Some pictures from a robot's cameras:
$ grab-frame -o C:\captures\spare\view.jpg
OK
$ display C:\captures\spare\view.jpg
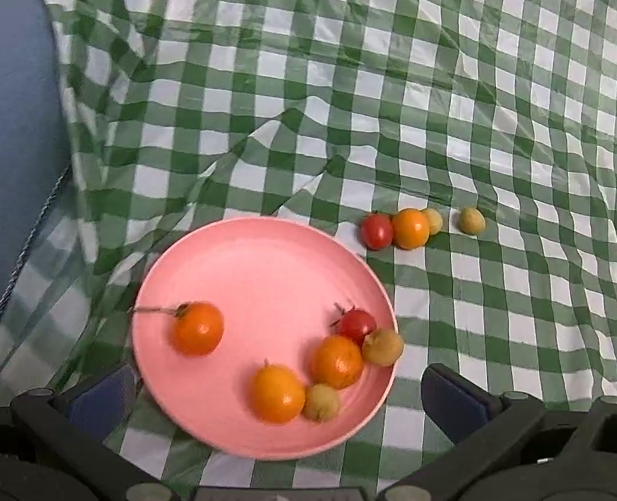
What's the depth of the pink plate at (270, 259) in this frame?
The camera is separated from the pink plate at (270, 259) by 36.9 centimeters.
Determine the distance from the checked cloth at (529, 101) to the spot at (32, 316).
From the checked cloth at (529, 101) to the spot at (32, 316) it is 61.3 centimeters.
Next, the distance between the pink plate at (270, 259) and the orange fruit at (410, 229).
Straight-line distance, the pink plate at (270, 259) to the orange fruit at (410, 229): 13.9 centimeters.
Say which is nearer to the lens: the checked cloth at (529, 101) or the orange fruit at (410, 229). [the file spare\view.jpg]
Of the checked cloth at (529, 101) and the orange fruit at (410, 229), the camera is closer to the orange fruit.
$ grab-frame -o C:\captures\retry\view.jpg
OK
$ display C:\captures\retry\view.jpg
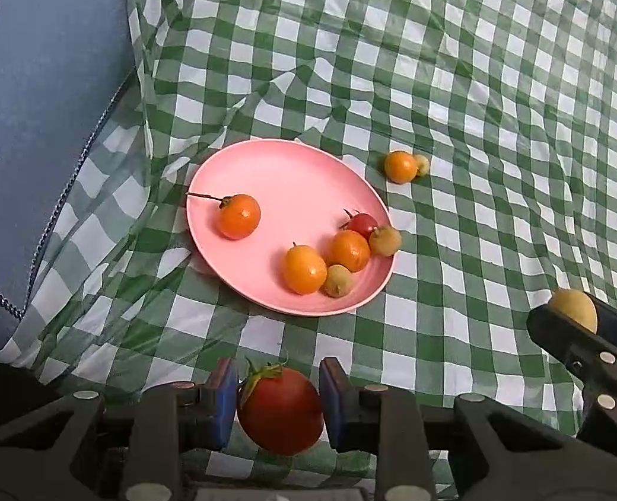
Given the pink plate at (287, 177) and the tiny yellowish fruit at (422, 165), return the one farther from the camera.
Out of the pink plate at (287, 177) and the tiny yellowish fruit at (422, 165), the one further from the camera is the tiny yellowish fruit.
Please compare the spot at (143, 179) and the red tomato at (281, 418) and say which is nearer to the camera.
When the spot at (143, 179) and the red tomato at (281, 418) are compared by distance to the camera, the closer is the red tomato at (281, 418).
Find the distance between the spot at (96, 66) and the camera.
The camera sees the spot at (96, 66) at a depth of 32.4 centimeters.
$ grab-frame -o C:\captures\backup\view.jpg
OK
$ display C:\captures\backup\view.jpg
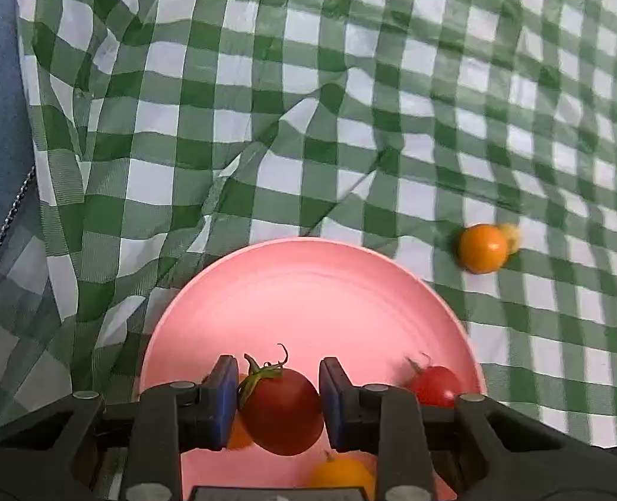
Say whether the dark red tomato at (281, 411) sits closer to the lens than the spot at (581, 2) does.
Yes.
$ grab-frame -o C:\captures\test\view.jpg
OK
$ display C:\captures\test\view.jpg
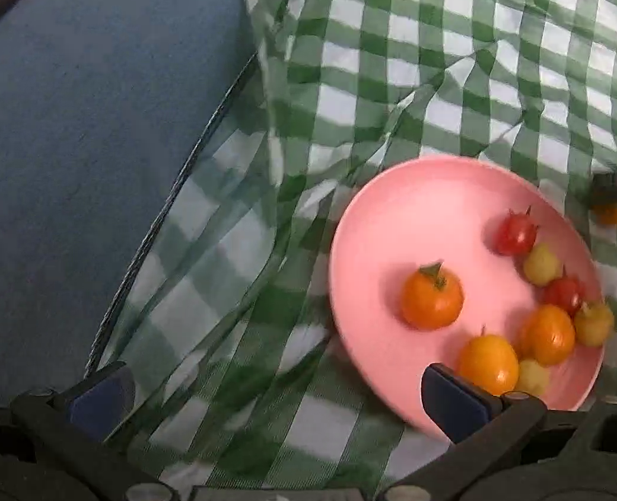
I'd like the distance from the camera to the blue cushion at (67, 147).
The depth of the blue cushion at (67, 147) is 16.4 centimeters.
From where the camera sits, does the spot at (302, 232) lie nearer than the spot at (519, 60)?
Yes.
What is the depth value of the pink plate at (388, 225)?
The depth at the pink plate at (388, 225) is 28.7 centimeters.
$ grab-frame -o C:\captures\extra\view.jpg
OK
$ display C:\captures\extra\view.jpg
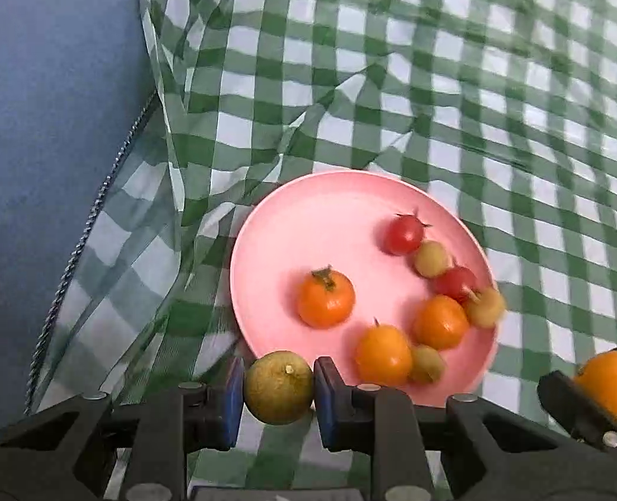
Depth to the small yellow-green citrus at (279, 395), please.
The depth at the small yellow-green citrus at (279, 395) is 13.0 centimeters.
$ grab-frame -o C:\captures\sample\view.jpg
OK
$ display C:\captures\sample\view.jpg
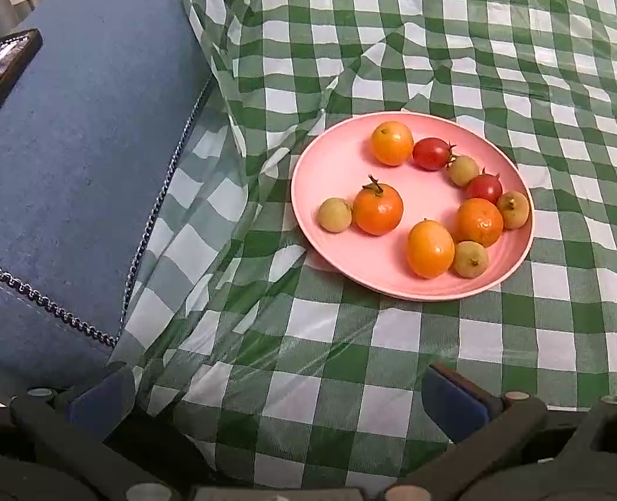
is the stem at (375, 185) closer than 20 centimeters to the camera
No.
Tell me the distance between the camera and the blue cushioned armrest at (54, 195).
The estimated depth of the blue cushioned armrest at (54, 195) from the camera is 21.7 centimeters.
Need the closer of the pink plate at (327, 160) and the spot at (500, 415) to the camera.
Between the spot at (500, 415) and the pink plate at (327, 160), the nearer to the camera turns out to be the spot at (500, 415).
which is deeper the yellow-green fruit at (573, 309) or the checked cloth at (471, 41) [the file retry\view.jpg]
In terms of distance to the camera, between the yellow-green fruit at (573, 309) and the checked cloth at (471, 41) the larger belongs to the checked cloth.
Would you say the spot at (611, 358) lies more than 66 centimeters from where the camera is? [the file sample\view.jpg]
No.
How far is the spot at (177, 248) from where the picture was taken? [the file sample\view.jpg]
The depth at the spot at (177, 248) is 29.5 centimeters.
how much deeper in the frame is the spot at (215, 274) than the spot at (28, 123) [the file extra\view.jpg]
Along the optical axis, the spot at (215, 274) is offset behind the spot at (28, 123) by 9.9 centimeters.
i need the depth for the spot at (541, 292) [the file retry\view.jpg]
The spot at (541, 292) sits 46.9 centimeters from the camera.
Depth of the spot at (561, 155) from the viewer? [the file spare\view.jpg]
The spot at (561, 155) sits 52.0 centimeters from the camera.
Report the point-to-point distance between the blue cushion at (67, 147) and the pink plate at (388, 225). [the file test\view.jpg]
Going straight from the blue cushion at (67, 147) to the pink plate at (388, 225) covers 19.9 centimeters.
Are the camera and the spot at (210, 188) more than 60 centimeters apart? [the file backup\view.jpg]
No.
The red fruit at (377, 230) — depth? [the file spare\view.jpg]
The camera sees the red fruit at (377, 230) at a depth of 41.0 centimeters.
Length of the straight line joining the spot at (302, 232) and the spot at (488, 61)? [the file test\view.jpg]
The spot at (302, 232) and the spot at (488, 61) are 28.1 centimeters apart.
